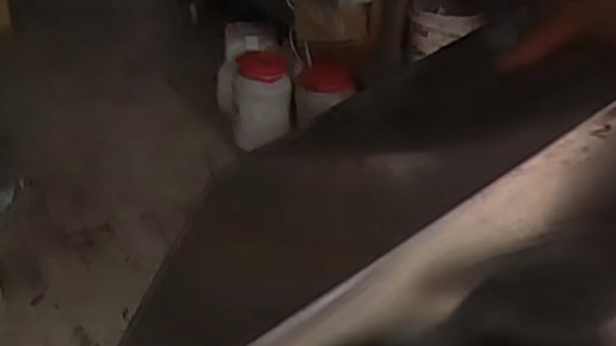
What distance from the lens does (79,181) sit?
58.36 inches

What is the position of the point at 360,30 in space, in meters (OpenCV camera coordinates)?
(0.127, -0.345, 1.515)

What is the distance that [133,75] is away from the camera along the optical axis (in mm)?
1841

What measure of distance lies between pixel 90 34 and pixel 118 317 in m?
0.988

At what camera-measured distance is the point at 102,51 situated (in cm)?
184.3

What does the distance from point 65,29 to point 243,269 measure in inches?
47.26

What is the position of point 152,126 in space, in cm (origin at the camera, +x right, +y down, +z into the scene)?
(-45.9, -13.8, 185.8)

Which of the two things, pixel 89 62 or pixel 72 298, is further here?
pixel 89 62

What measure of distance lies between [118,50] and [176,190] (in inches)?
22.97

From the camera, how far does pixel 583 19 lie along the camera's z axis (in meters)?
0.329

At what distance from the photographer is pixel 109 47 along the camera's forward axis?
184.3cm

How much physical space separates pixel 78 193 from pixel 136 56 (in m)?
0.535

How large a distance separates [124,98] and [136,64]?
4.16 inches

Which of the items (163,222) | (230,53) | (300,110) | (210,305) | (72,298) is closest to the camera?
(210,305)

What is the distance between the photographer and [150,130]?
6.105ft

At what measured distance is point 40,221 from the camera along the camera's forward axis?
4.372ft

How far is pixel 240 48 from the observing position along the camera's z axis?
1.816 m

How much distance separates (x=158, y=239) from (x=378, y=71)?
0.717 m

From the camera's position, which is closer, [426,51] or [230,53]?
[426,51]

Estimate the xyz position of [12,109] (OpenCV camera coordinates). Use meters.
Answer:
(-0.706, -0.152, 1.505)

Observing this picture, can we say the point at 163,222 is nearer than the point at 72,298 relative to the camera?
No

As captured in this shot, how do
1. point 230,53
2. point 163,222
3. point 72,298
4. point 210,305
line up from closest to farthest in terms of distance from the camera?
1. point 210,305
2. point 72,298
3. point 163,222
4. point 230,53

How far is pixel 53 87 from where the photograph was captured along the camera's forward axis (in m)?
1.858
